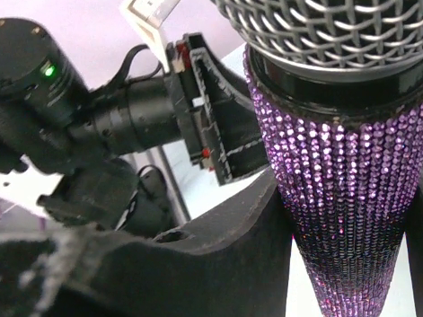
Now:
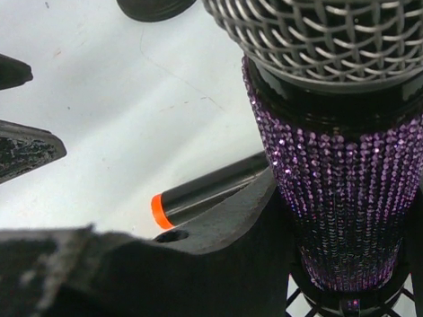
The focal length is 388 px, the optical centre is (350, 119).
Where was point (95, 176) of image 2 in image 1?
hidden
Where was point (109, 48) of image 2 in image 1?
hidden
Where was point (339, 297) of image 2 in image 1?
moved
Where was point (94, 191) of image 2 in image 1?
hidden
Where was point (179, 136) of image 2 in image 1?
hidden
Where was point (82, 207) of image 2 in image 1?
hidden
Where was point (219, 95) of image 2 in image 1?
hidden
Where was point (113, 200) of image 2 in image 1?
hidden
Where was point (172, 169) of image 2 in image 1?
hidden
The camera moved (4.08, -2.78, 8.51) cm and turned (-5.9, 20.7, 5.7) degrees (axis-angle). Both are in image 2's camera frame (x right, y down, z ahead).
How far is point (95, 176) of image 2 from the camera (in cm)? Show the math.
Same point in image 1: hidden, so can't triangulate
Estimated depth ≈ 38.2 cm
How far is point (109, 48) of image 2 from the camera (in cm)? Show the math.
Same point in image 1: hidden, so can't triangulate
Estimated depth ≈ 46.0 cm
